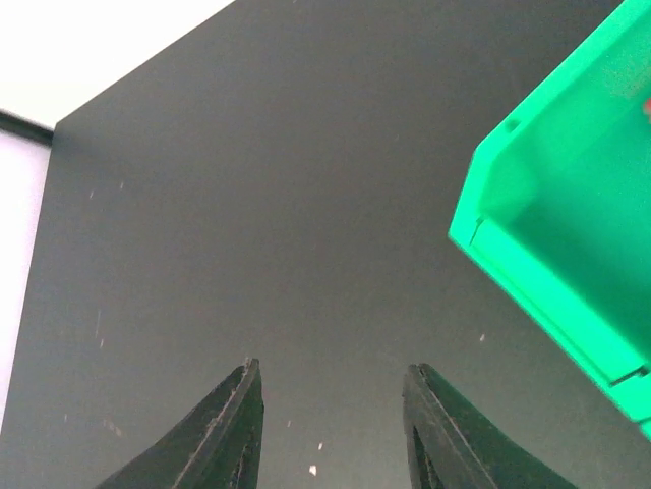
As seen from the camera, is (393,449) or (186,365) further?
(186,365)

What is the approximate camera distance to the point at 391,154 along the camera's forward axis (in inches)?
11.69

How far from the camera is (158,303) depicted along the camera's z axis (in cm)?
43.2

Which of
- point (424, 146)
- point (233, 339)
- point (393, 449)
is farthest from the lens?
point (233, 339)

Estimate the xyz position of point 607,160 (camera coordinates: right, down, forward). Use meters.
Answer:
(0.155, -0.046, 0.213)

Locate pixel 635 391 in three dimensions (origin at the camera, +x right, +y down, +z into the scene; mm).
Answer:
(127, 59, 159)

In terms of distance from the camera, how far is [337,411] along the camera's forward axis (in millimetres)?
281

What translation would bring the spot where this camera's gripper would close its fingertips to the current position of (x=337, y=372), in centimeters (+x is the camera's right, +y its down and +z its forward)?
(0.9, 5.8, 19.2)

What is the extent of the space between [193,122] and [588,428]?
452mm

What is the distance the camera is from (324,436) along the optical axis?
0.928 ft

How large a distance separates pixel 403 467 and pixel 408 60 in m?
0.29

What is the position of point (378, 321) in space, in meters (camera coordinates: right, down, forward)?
(0.040, 0.052, 0.276)

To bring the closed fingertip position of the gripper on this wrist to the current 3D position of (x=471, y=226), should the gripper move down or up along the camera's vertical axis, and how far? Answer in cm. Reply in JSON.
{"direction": "up", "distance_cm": 4.3}

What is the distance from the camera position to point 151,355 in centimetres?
42.2

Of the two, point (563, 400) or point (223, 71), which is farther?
point (223, 71)

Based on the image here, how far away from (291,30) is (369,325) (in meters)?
0.30

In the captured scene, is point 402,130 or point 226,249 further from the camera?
point 226,249

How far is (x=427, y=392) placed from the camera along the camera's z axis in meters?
0.08

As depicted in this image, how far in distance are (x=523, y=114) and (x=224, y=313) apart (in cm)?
29.0

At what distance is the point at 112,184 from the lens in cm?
54.9

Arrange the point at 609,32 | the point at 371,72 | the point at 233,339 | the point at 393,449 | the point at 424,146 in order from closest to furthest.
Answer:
the point at 609,32 < the point at 393,449 < the point at 424,146 < the point at 371,72 < the point at 233,339

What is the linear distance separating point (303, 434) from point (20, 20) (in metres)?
0.62

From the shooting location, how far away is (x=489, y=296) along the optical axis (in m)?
0.24

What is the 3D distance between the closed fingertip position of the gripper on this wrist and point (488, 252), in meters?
0.14

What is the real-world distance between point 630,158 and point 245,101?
333 millimetres

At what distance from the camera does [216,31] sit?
47.4 cm

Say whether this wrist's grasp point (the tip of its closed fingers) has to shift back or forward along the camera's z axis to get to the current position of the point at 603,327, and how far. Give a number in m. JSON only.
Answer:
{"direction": "forward", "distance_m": 0.072}
